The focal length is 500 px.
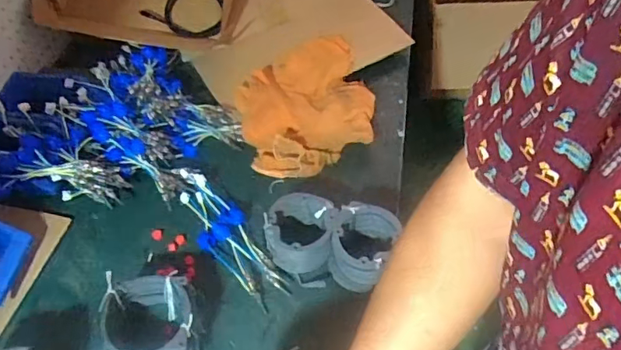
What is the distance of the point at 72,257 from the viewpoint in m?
0.798

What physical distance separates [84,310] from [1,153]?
0.935 feet

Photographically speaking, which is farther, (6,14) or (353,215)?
(6,14)

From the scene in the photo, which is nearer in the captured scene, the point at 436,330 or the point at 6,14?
the point at 436,330

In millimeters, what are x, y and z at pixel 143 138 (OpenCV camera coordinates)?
(-298, -66, 892)

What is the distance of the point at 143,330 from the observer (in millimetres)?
714

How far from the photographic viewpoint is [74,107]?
0.904 m

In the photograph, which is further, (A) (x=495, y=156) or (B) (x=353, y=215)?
(B) (x=353, y=215)

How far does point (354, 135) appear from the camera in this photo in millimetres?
879

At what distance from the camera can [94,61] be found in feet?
3.316

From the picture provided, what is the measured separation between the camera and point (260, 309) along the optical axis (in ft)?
2.426

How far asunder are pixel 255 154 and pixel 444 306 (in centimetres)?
57.6

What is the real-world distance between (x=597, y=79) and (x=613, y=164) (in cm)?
4.4

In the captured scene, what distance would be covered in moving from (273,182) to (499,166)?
578mm

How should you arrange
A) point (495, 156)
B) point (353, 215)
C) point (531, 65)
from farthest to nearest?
point (353, 215) > point (495, 156) > point (531, 65)

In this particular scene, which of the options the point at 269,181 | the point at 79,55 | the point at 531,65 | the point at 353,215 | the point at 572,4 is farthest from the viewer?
the point at 79,55

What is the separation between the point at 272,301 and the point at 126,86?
18.90 inches

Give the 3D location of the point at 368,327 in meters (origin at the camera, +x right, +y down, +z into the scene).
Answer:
(0.046, 0.120, 0.401)

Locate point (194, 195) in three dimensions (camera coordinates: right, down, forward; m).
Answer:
(-0.197, 0.034, 0.850)

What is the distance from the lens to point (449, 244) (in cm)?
36.2

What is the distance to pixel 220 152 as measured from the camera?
905mm

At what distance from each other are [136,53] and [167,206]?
340 millimetres

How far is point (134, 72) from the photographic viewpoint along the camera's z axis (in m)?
0.990
